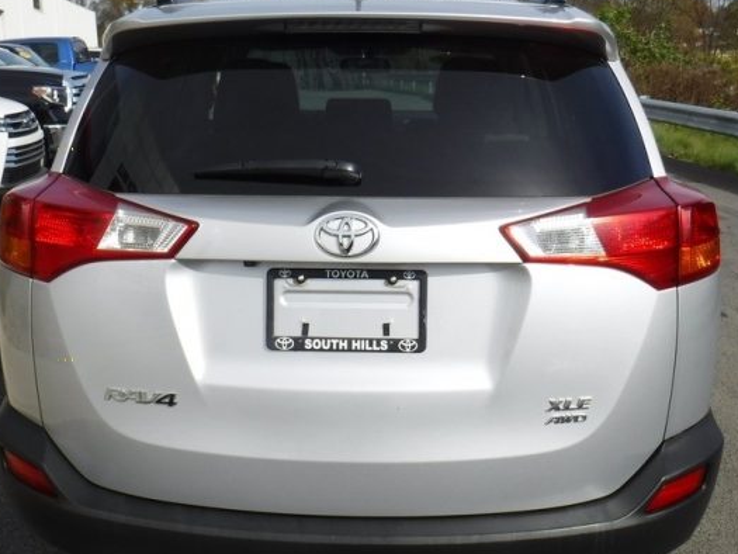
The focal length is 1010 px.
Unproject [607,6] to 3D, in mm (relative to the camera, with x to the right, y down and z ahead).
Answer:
(7681, -8707, 32968)

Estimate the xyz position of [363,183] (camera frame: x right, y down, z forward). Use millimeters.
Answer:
(-14, -226, 2455)

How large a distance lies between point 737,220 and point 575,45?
789cm

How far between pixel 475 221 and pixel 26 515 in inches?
56.4

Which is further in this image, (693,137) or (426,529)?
(693,137)

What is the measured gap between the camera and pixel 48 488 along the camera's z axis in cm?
258

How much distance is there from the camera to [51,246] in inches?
98.2

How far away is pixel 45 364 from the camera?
252 cm

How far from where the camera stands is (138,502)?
8.16 feet

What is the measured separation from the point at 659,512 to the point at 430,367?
0.72 m

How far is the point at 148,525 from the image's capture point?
245cm

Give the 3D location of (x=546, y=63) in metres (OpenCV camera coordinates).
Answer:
(0.47, -0.56, 2.71)

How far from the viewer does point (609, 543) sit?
2.50 m

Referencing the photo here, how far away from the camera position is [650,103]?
17040 millimetres

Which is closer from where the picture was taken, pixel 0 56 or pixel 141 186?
pixel 141 186

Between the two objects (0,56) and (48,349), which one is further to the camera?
(0,56)

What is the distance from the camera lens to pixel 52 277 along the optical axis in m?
2.49

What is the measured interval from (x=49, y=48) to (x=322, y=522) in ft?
68.0

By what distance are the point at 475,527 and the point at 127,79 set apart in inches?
58.2

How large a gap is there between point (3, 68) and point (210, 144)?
38.5ft

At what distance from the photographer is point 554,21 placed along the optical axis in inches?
104
